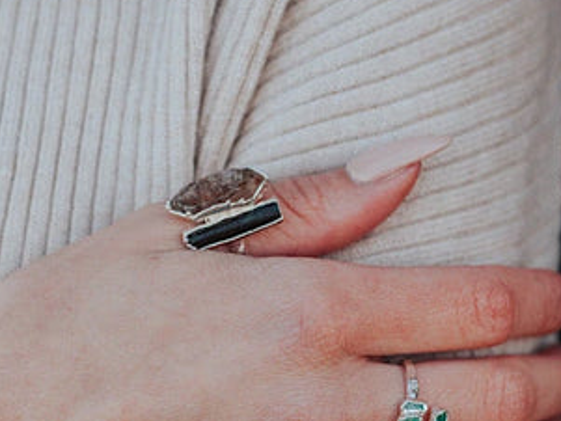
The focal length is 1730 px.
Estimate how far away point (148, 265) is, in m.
0.391
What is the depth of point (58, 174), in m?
0.410
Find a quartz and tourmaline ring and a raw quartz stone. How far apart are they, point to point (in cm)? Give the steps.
Quartz and tourmaline ring: pixel (224, 207), depth ≈ 39.4 cm
Raw quartz stone: pixel (218, 192), depth ≈ 39.4 cm
Gap in the image plane ≈ 0.4 cm
Depth gap = 39.4 - 39.4 = 0.0 cm
Straight-line distance = sqrt(gap in the image plane^2 + depth gap^2) = sqrt(0.4^2 + 0.0^2) = 0.4 cm
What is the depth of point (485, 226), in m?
0.424
